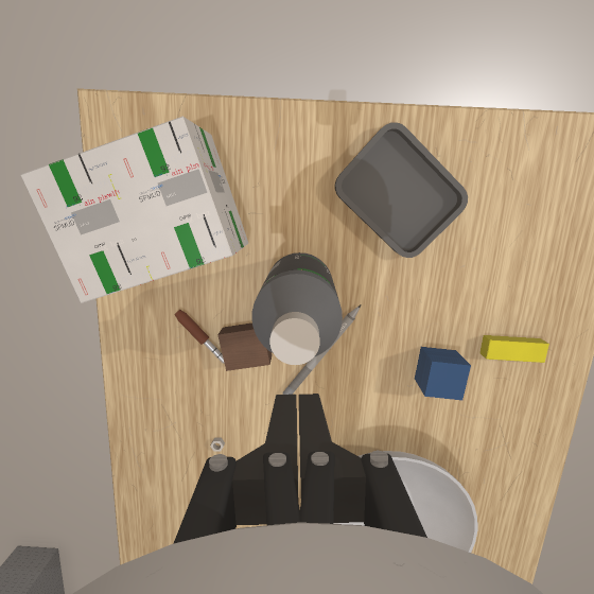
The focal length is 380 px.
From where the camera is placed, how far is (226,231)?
287mm

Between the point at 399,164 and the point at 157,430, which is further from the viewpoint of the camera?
the point at 157,430

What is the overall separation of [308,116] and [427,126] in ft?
0.35

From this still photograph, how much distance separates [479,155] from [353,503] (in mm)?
336

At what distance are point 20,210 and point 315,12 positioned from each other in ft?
3.64

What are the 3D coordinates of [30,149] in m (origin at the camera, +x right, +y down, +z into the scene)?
(-0.841, -0.467, 1.193)

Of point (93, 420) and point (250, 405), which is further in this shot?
point (93, 420)

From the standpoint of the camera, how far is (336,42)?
109.5cm

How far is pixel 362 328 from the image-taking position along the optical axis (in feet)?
1.25

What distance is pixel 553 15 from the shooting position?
41.87 inches

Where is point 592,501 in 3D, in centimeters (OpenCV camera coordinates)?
(114.6, 79.2, 146.7)

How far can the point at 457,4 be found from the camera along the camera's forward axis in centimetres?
106.3

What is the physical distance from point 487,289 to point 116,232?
33.4 cm

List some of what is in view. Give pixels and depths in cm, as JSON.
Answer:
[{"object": "pen", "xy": [313, 364], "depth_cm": 38.4}, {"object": "bottle", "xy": [296, 308], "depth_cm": 24.2}, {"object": "nut", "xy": [215, 447], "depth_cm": 41.9}, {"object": "cube", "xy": [441, 373], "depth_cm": 35.3}, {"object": "tray", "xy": [401, 190], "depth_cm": 34.4}, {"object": "block", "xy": [242, 348], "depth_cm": 36.8}]

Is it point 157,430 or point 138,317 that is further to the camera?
point 157,430

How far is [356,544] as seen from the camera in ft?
0.13

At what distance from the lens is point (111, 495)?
1523 mm

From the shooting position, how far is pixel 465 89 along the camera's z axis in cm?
111.7
